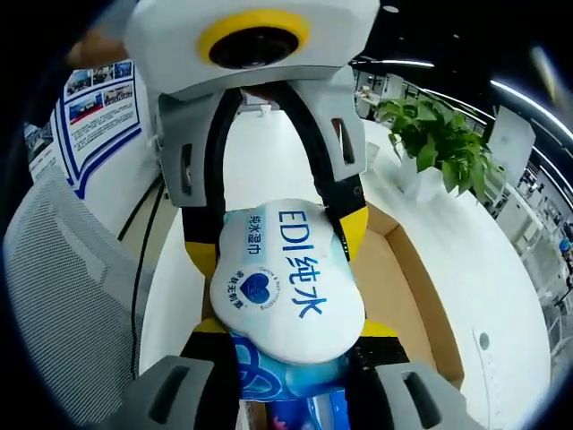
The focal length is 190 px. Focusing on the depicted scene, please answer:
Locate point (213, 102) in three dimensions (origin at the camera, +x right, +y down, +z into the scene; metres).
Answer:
(-0.037, -0.058, 0.065)

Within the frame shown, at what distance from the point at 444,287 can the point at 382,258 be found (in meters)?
0.17

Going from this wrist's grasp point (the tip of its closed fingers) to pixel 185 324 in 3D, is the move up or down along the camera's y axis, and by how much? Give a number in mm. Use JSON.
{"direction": "down", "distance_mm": 79}

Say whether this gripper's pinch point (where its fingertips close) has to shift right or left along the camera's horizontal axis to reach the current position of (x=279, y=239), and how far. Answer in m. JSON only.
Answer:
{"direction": "left", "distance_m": 0.020}

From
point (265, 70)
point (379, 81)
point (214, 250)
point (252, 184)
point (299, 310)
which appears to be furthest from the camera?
point (379, 81)

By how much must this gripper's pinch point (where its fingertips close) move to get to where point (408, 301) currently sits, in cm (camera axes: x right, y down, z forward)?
(16.4, 5.6, 11.3)

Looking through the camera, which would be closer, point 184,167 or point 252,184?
point 184,167

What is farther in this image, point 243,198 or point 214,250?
point 243,198

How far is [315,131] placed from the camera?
85mm

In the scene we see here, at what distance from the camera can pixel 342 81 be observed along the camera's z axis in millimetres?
69

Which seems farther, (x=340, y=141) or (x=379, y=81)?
(x=379, y=81)

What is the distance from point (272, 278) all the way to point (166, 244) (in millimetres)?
321

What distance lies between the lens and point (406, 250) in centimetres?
28.8

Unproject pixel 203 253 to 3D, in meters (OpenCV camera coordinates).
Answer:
(-0.055, 0.015, 0.104)

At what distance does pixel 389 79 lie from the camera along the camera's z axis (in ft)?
13.30

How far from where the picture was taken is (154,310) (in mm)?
212

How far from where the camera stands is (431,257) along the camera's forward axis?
0.33 meters

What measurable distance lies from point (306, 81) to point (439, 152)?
0.44m

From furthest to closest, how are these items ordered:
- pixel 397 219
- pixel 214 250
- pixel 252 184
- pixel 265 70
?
pixel 252 184 → pixel 397 219 → pixel 214 250 → pixel 265 70

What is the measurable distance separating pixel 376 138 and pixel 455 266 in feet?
2.87

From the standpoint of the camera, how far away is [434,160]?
0.32 m

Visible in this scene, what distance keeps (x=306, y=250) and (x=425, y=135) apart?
0.46m

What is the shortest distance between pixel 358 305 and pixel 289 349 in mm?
38

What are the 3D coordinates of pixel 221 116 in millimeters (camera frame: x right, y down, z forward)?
(-37, -56, 76)

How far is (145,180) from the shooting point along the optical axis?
154.1 cm

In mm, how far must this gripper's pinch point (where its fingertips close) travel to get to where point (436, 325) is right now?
227

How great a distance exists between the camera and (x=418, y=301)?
0.24 metres
